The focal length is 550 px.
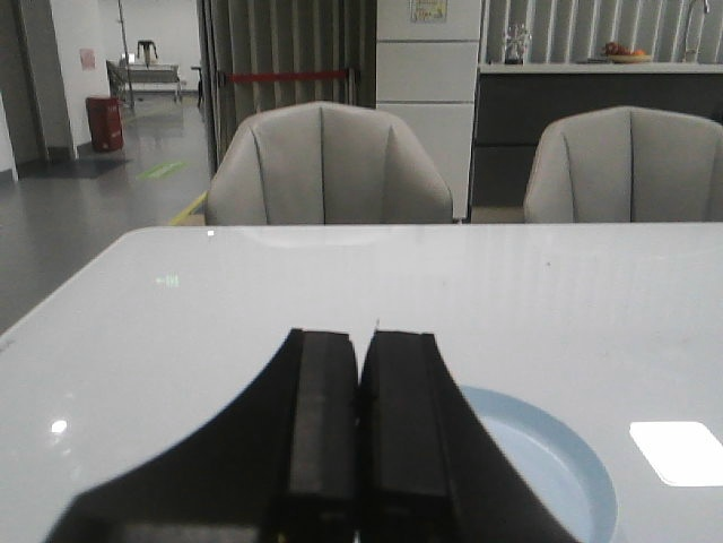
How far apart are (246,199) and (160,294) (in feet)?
1.537

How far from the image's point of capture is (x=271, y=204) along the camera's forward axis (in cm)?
114.0

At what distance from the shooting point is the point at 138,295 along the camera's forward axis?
644mm

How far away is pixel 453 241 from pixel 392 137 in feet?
1.328

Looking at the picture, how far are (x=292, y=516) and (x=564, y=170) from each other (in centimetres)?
108.6

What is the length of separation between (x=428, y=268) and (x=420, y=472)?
0.658 m

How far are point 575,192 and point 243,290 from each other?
709 mm

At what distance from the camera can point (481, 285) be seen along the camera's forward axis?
0.677 m

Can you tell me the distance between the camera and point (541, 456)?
0.392m

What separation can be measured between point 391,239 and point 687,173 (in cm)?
62.9

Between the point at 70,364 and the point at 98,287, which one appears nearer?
the point at 70,364

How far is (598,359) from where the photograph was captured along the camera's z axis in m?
0.514

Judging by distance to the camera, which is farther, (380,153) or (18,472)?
(380,153)

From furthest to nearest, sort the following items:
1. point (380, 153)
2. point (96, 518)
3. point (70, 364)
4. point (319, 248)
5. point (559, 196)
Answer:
point (380, 153)
point (559, 196)
point (319, 248)
point (70, 364)
point (96, 518)

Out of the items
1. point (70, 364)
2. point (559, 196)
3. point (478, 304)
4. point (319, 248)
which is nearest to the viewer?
point (70, 364)

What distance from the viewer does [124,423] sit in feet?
1.389

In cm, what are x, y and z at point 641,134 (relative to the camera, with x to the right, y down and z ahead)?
(54.8, -22.1, 109.9)

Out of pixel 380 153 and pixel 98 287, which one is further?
pixel 380 153

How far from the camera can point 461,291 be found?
2.172 feet

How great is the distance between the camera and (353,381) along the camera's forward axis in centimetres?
9.9

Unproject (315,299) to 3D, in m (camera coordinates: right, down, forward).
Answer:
(-0.054, 0.061, 0.636)

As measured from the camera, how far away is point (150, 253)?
2.548 ft

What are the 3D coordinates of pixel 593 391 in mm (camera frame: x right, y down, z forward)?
(193, 121, 466)
